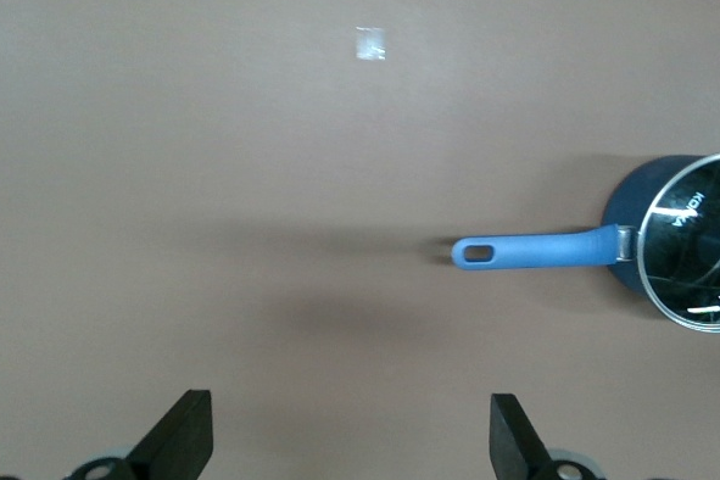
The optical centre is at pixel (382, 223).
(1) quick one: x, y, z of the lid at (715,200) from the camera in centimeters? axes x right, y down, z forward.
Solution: 30.1, -2.1, 42.3
